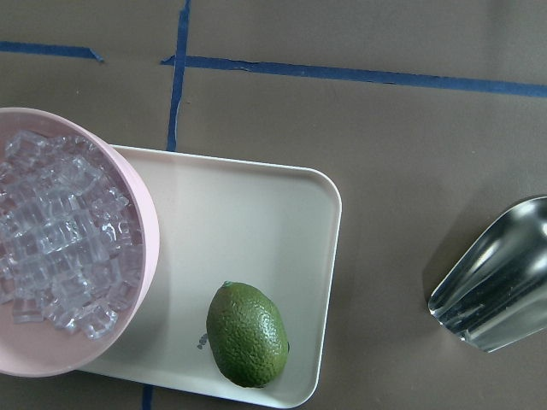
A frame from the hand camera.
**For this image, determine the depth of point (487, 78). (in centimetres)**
33.7 centimeters

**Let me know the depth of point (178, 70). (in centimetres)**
37.0 centimeters

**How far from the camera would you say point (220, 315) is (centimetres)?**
32.6 centimeters

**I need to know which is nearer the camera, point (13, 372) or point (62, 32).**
Point (13, 372)

